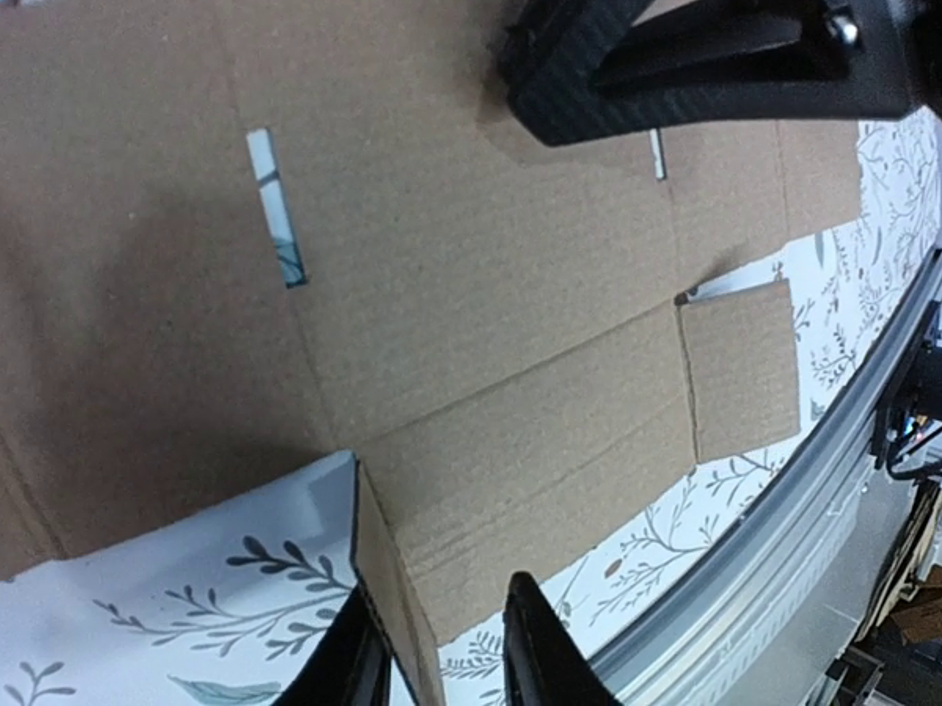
> how far is the cardboard near (484, 336) off the gripper centerline, left or right? (Unit: centimetres) Digits only. Count right as positive.
+0.8
> camera view, up or down, to get the fingers pointed at the cardboard near (484, 336)
up
> How far forward, along the gripper's axis, is the cardboard near (484, 336) from the tips of the jaws? (Unit: centimetres) Digits only.
4.5
